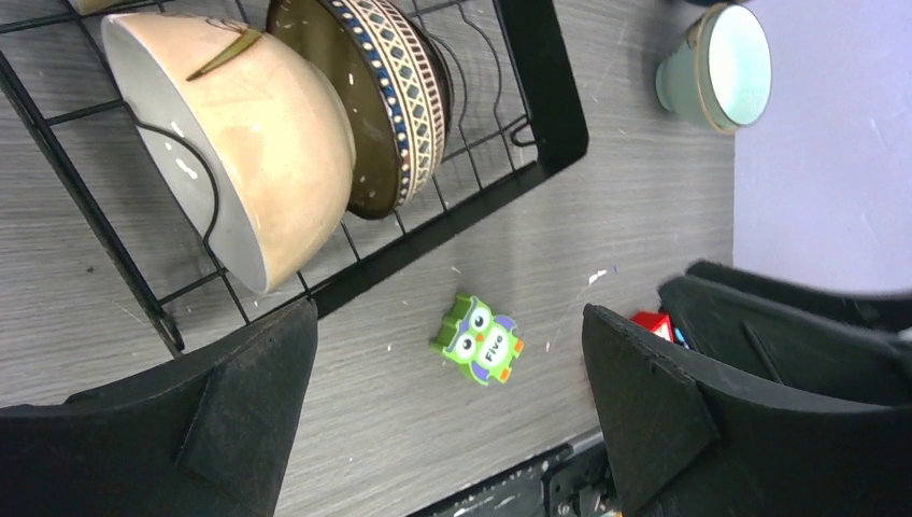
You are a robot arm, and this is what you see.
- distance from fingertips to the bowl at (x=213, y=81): 4.1 in.
